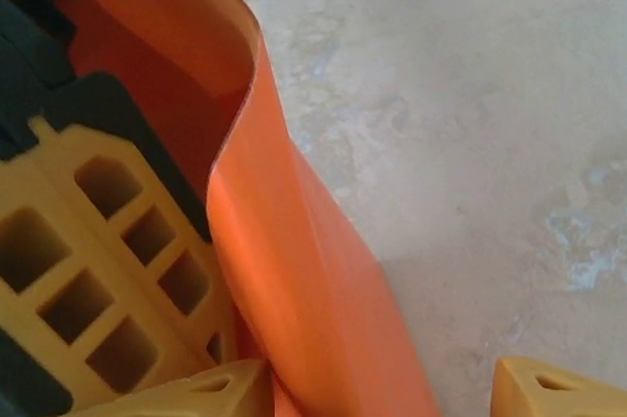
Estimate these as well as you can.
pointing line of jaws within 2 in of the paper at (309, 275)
Yes.
